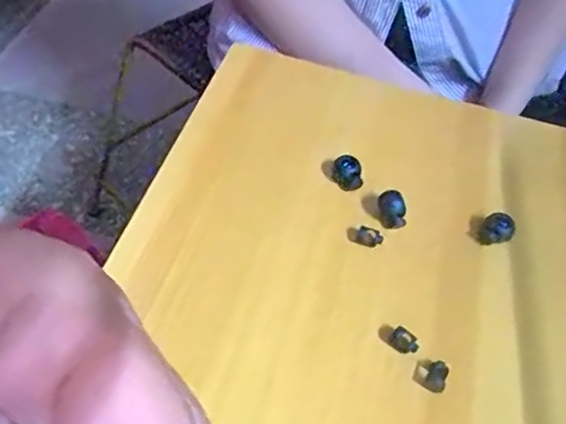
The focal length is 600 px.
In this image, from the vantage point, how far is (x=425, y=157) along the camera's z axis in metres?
0.353

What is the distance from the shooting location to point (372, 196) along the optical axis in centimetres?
32.9

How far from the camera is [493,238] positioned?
315mm

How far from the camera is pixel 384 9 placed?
0.532 meters

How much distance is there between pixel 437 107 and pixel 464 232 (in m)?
0.102

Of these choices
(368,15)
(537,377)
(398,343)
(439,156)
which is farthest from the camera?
(368,15)

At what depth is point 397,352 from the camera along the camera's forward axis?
0.892ft

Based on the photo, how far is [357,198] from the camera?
33.2 centimetres

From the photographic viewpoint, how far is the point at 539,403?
1.012ft

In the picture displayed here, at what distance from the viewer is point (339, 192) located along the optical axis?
1.103 ft

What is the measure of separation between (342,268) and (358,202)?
0.042m

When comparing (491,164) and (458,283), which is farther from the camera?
(491,164)

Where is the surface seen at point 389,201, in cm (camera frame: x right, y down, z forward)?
(5.7, -0.6, 32.0)

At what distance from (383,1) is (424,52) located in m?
0.068

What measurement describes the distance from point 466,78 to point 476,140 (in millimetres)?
244

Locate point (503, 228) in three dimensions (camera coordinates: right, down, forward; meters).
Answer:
(0.115, 0.009, 0.315)

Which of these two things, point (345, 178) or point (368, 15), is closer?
point (345, 178)

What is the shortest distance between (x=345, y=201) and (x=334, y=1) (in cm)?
25.4

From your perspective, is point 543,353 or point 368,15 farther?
point 368,15

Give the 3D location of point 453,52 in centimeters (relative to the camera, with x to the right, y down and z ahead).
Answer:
(15.7, -14.7, 55.6)

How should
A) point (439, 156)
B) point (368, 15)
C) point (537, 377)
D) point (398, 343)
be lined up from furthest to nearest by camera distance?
point (368, 15), point (439, 156), point (537, 377), point (398, 343)

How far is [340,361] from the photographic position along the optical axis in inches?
10.73

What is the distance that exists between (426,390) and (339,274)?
0.073 metres
